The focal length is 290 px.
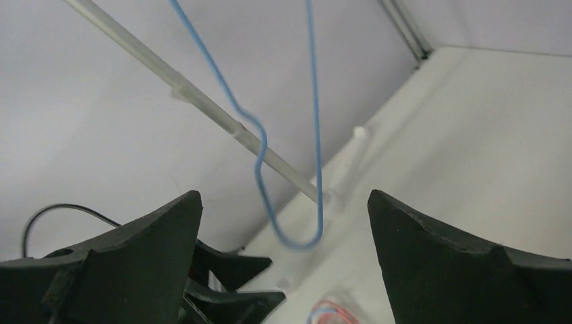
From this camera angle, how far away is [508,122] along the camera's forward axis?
41.5 centimetres

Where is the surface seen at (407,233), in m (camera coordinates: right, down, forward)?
(0.042, 0.025, 0.101)

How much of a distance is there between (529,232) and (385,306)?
19.3 cm

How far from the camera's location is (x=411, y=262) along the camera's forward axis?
3.85 inches

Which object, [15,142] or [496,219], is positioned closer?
[496,219]

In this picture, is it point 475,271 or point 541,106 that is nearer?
point 475,271

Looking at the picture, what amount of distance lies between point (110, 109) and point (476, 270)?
654 millimetres

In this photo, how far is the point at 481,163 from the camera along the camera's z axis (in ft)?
1.345

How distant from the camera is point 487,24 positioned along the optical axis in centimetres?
48.1

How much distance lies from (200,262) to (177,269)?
329 millimetres

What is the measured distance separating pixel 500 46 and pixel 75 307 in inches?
25.16

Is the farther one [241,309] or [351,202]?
[351,202]

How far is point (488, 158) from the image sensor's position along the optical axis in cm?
40.7

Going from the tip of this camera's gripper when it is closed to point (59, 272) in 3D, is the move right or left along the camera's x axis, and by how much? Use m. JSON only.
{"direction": "left", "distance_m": 0.042}

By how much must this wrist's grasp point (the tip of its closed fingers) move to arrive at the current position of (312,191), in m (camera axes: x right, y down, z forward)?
(0.046, 0.036, 0.384)

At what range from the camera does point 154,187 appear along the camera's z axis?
26.10 inches

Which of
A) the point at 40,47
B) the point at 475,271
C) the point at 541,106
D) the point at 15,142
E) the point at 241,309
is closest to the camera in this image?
the point at 475,271

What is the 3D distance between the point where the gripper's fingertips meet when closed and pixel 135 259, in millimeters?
80

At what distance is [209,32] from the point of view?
561mm

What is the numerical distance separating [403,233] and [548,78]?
0.471 m

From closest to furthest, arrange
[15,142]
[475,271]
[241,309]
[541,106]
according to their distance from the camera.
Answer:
[475,271], [241,309], [541,106], [15,142]

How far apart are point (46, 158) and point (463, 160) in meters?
0.760

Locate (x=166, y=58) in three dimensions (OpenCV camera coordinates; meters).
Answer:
(-0.236, -0.201, 0.559)

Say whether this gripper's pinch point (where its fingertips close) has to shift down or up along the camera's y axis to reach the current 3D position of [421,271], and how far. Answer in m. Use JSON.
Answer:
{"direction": "down", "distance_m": 0.018}

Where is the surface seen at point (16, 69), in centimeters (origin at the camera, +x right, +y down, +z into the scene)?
(-47.4, -16.2, 50.2)

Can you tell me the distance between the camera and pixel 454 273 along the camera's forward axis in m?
0.073

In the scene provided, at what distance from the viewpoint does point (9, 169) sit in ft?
1.854
